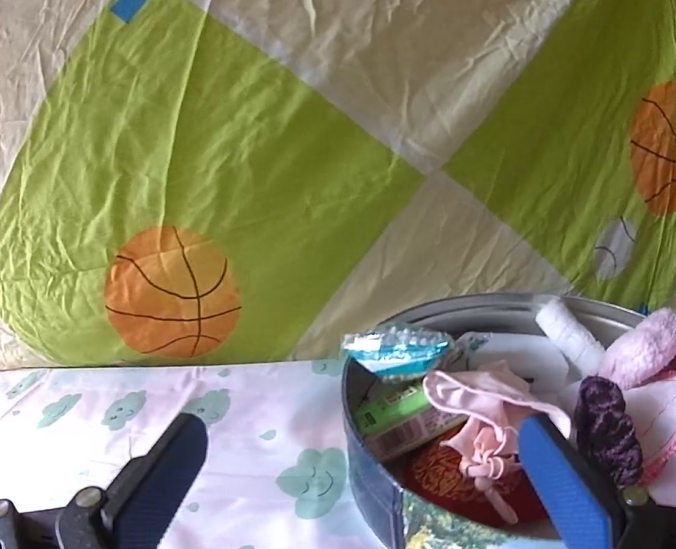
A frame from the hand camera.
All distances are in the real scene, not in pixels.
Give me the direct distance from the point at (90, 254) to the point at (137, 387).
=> 14.7 cm
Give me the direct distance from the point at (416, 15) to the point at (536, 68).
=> 11.6 cm
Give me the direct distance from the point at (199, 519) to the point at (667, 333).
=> 32.9 cm
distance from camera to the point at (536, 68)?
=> 26.5 cm
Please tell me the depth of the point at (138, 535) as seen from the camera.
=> 6.1 cm
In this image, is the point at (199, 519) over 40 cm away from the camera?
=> Nope
